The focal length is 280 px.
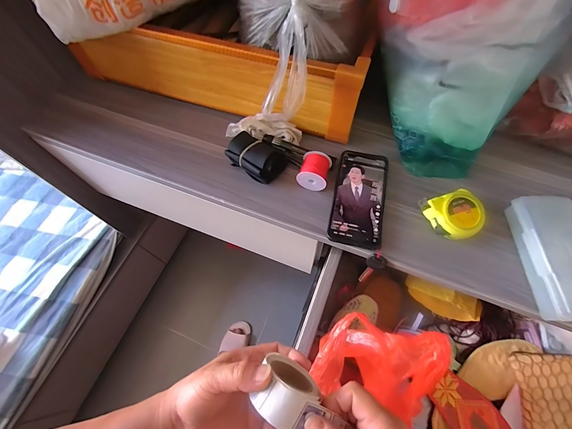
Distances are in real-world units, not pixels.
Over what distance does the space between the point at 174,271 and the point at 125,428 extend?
0.97m

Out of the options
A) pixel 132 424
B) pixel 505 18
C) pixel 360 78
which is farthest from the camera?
pixel 360 78

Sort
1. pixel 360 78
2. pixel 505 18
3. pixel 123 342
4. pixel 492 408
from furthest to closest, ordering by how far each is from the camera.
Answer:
pixel 123 342 > pixel 492 408 > pixel 360 78 > pixel 505 18

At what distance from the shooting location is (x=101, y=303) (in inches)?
34.28

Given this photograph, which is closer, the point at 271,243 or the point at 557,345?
the point at 557,345

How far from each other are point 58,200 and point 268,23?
949 mm

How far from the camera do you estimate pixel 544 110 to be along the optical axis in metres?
0.43

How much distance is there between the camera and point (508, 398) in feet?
1.47

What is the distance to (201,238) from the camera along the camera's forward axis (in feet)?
3.88

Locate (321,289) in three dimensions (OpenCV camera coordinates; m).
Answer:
(0.058, 0.123, 0.462)

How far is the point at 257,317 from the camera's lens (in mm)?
1159

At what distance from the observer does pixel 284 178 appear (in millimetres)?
475

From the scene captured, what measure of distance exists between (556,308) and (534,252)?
0.234 feet

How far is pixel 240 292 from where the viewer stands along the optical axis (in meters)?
1.20

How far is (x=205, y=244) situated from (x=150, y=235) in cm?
24.8

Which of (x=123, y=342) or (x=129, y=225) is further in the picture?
(x=123, y=342)

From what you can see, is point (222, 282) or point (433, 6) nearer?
point (433, 6)

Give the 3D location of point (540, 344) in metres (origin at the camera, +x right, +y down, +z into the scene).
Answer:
(0.446, 0.226, 0.492)

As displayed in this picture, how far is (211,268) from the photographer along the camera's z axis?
119.4 centimetres

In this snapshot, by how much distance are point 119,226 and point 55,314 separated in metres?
0.29

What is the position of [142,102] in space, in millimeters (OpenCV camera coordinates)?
(-354, -276, 694)

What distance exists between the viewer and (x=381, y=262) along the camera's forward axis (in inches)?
16.24

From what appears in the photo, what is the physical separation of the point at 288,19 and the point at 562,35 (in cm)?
32.8
